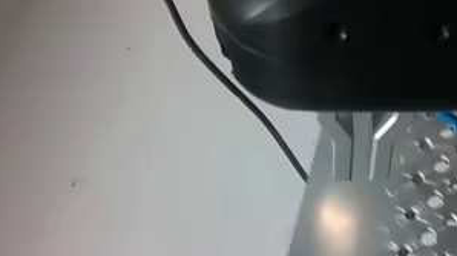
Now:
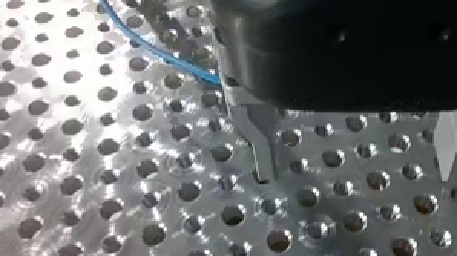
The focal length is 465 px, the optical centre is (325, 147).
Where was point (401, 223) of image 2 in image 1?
out of view
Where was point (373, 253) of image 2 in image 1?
out of view
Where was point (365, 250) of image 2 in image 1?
out of view
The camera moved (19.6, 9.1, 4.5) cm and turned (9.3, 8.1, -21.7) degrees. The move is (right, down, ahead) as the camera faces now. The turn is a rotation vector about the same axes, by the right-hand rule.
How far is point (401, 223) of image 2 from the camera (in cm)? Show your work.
In image 1: out of view, so can't triangulate
Depth by eye ≈ 17.2 cm
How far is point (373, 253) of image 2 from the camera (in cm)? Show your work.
In image 1: out of view, so can't triangulate
Depth by eye ≈ 16.6 cm
